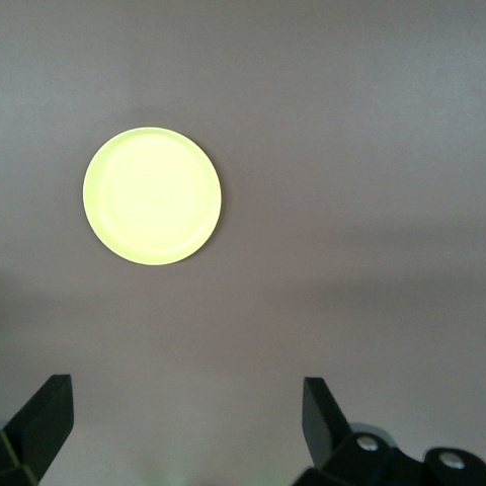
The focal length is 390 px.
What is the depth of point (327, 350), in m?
0.583
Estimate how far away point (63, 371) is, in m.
0.602
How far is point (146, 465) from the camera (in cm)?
63.7
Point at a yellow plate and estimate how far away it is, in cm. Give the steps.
Position in the image: (151, 186)
Endpoints: (83, 196), (221, 196)
Size in the image = 221 − 83 = 138 px
True size ≈ 18.5 cm
Depth = focal length × true size ÷ size in the image = 390 × 18.5 ÷ 138 = 52.3 cm
